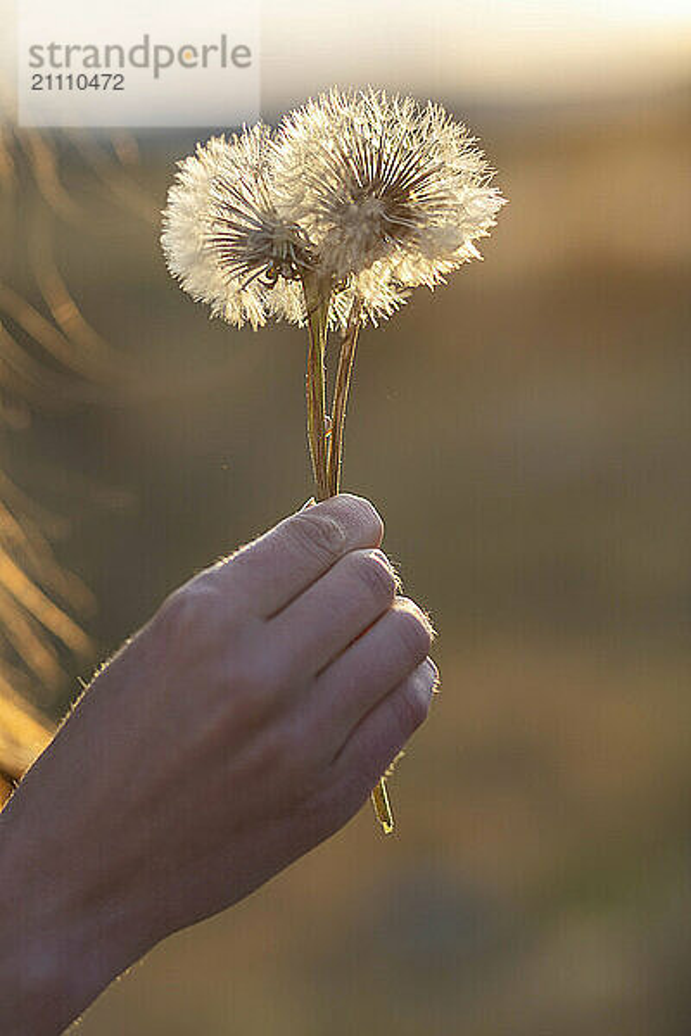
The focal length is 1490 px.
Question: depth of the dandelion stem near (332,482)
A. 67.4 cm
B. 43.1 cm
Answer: B.

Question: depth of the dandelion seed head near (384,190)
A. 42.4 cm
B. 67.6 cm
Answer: A.

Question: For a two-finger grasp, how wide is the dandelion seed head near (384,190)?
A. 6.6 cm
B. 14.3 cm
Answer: A.

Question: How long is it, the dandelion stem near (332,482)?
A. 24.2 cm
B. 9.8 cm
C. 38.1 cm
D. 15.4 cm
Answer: D.

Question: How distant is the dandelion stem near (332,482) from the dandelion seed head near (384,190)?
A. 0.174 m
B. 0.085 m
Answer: B.

